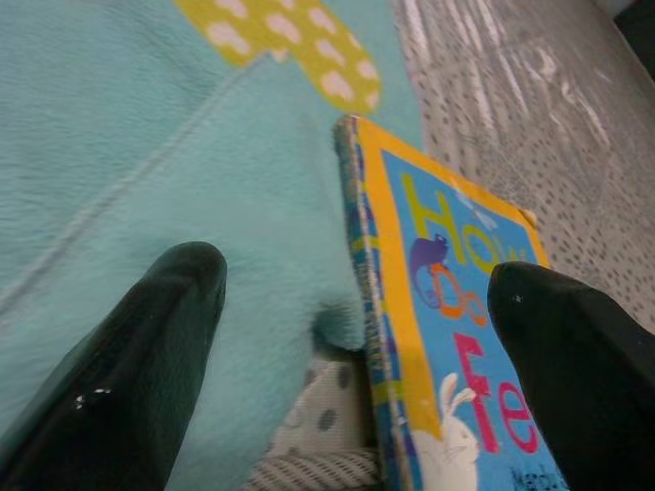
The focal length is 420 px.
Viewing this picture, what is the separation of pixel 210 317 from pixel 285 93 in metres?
0.133

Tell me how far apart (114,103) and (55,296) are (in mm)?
71

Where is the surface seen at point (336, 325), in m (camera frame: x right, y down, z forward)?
(0.001, 0.025, 0.127)

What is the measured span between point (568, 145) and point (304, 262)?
41.9 centimetres

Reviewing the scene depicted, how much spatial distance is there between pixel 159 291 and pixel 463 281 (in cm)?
14.5

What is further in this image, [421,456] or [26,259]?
[421,456]

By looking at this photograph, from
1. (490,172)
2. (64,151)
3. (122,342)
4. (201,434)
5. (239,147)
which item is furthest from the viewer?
(490,172)

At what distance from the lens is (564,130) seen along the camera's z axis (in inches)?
17.97

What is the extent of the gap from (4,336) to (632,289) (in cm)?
41.1

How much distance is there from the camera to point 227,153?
13.9cm

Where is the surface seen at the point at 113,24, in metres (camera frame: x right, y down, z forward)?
(-0.079, -0.080, 0.151)

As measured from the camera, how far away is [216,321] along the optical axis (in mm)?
92

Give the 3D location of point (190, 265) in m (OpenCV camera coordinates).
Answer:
(-0.028, 0.004, 0.082)

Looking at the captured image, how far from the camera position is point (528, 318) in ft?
0.281

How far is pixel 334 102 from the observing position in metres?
0.213

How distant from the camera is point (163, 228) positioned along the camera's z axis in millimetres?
109

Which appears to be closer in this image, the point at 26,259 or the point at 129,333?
the point at 129,333

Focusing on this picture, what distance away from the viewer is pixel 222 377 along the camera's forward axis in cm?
9.5

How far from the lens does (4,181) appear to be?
0.330 feet

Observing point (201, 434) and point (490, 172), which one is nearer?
point (201, 434)

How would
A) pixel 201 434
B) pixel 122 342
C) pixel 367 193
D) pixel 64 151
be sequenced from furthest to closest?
pixel 367 193
pixel 64 151
pixel 201 434
pixel 122 342

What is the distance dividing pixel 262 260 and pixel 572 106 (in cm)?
55.6

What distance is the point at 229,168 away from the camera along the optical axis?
0.442ft
